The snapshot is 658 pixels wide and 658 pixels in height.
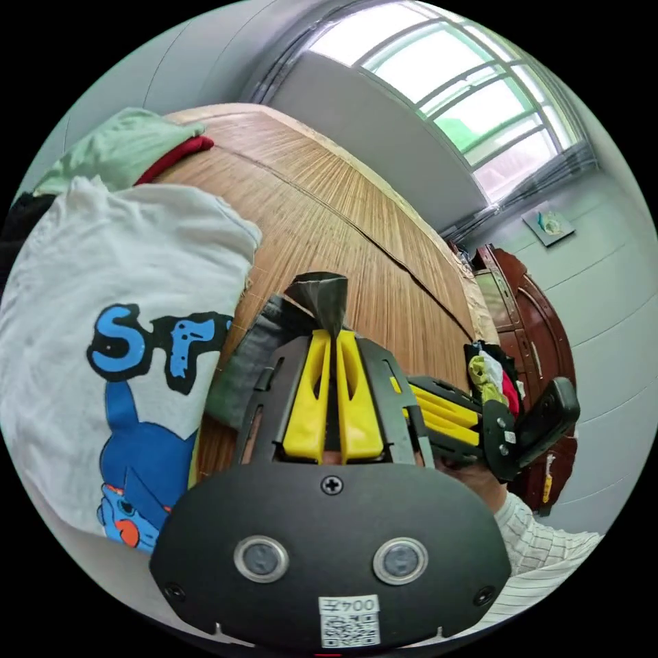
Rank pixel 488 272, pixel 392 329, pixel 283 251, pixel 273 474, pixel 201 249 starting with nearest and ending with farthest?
1. pixel 273 474
2. pixel 201 249
3. pixel 283 251
4. pixel 392 329
5. pixel 488 272

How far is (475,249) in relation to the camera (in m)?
1.88

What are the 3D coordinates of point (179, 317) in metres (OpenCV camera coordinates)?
(-0.141, -0.016, 0.147)

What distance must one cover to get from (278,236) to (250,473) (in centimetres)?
44.8

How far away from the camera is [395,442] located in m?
0.06

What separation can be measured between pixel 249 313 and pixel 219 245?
0.13 meters

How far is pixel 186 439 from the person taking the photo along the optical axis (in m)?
0.12

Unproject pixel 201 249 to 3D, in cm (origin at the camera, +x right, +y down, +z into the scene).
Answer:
(-14.9, -9.8, 18.1)

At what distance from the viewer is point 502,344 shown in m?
1.20

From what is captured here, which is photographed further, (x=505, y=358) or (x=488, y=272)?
(x=488, y=272)

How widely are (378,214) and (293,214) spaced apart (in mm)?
524

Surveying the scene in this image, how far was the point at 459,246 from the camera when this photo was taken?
6.381ft

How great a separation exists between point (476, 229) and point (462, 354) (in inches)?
80.40

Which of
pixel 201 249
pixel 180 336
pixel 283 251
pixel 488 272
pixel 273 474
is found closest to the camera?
pixel 273 474

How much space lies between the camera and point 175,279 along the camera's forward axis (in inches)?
6.17

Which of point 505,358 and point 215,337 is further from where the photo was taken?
point 505,358

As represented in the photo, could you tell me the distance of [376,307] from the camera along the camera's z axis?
51.7cm

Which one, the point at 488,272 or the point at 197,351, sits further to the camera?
the point at 488,272

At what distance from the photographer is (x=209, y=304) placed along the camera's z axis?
0.17 meters

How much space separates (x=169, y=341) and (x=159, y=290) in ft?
0.18

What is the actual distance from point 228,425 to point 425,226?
170.2 centimetres

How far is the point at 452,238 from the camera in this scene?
76.24 inches

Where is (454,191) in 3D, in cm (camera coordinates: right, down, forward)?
(138.9, -162.1, 156.2)
